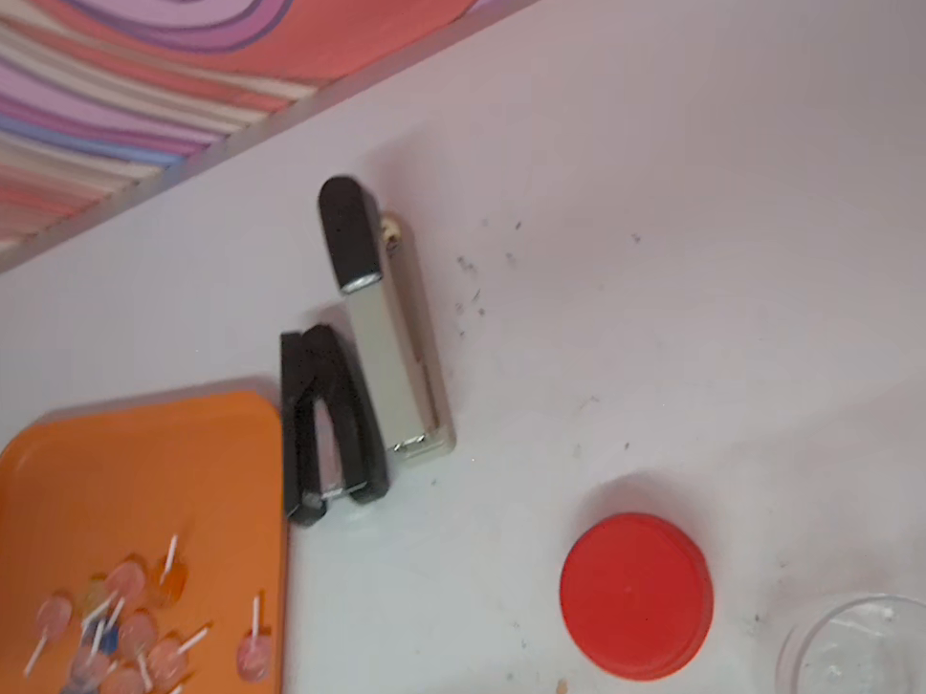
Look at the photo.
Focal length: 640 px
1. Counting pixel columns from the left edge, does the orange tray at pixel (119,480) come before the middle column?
yes
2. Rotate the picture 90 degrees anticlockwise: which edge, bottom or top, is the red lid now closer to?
top
